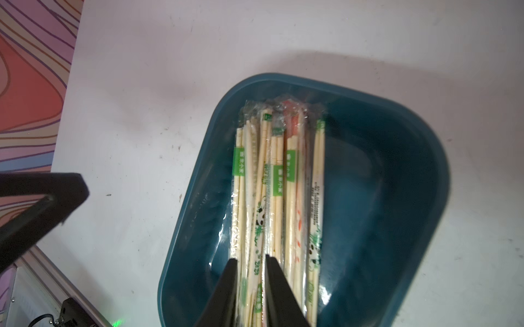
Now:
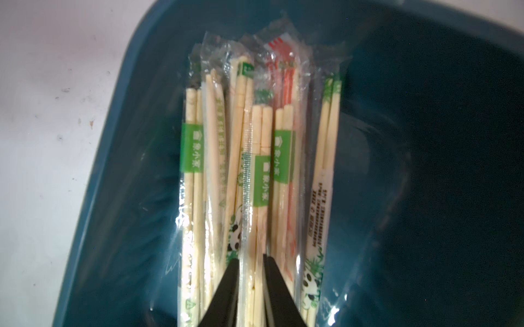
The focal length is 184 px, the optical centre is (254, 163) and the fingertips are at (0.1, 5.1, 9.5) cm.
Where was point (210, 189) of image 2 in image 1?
[247, 186]
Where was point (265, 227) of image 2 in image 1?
[280, 210]
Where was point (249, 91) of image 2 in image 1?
[269, 128]
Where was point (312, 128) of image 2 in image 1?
[311, 148]
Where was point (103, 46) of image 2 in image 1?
[188, 103]
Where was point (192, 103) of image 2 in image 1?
[239, 136]
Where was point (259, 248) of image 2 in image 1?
[277, 223]
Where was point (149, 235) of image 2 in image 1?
[209, 216]
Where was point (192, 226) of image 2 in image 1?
[238, 209]
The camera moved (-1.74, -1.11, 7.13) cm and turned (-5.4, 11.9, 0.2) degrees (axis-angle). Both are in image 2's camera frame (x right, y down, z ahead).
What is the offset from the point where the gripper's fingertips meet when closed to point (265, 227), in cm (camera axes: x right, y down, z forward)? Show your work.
Same point in image 1: (280, 210)
Lens distortion: small
Without the rotation = (280, 210) rotated by (5.4, -11.9, -0.2) degrees = (242, 192)
Disparity in y = 192 - 227 = -35 px
Pixels from centre = 192 - 163 = 29 px
Depth = (focal length × move down - pixels from centre × move ahead) / disparity = (184 × (-1.11) - 29 × 7.13) / (-35) = (-204.24 - 206.77) / (-35) = -411.01 / (-35) = 11.7 cm
Right of the camera ≈ 0.7 cm
Down from the camera ≈ 3.8 cm
From the fingertips = (right, down, depth) - fingertips = (0.7, 3.8, 11.7) - (0.1, 5.1, 9.5) = (0.6, -1.3, 2.2) cm
Between the fingers? no
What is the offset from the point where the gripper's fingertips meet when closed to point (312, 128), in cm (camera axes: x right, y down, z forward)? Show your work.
Same point in image 1: (311, 148)
Lens distortion: small
Without the rotation = (311, 148) rotated by (5.4, -11.9, -0.2) degrees = (271, 131)
Disparity in x = 271 - 312 = -41 px
Pixels from centre = 271 - 254 = 17 px
Depth = (focal length × move right - pixels from centre × move ahead) / disparity = (184 × (-1.74) - 17 × 7.13) / (-41) = (-320.16 - 121.21) / (-41) = -441.37 / (-41) = 10.8 cm
Right of the camera ≈ 3.4 cm
Down from the camera ≈ -1.9 cm
From the fingertips = (right, down, depth) - fingertips = (3.4, -1.9, 10.8) - (0.1, 5.1, 9.5) = (3.3, -7.0, 1.3) cm
Between the fingers? no
